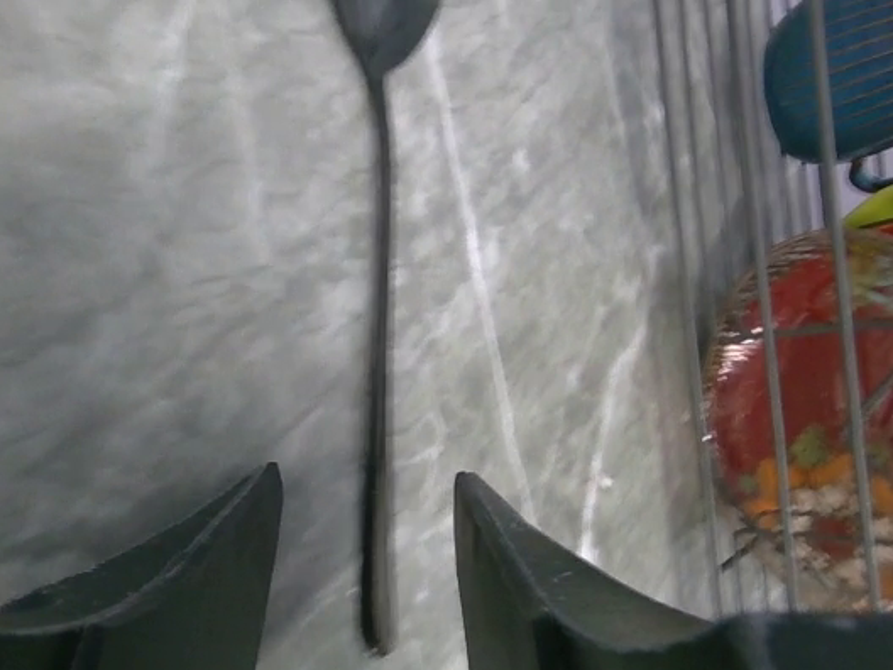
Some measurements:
[request] What distance along the pointing axis separates the jaws from the spoon?
[reply] 4.4 in
[request] Could you tell me how far to the left or right the spoon is from the fingers?
[reply] right by 0.1 in
